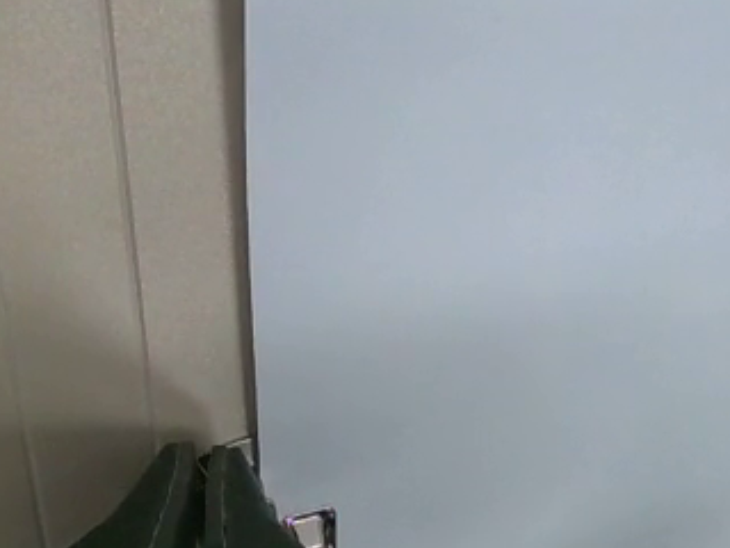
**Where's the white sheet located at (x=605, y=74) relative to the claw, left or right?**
right

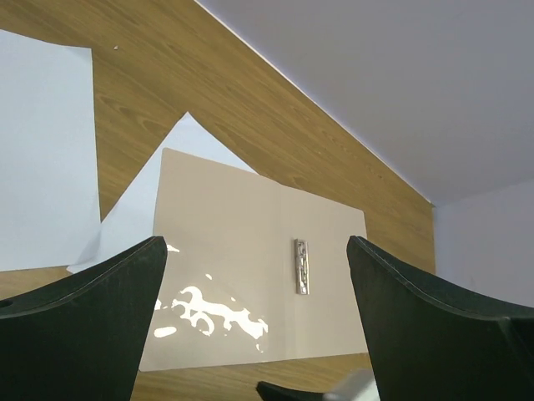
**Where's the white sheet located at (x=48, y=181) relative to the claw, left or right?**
left

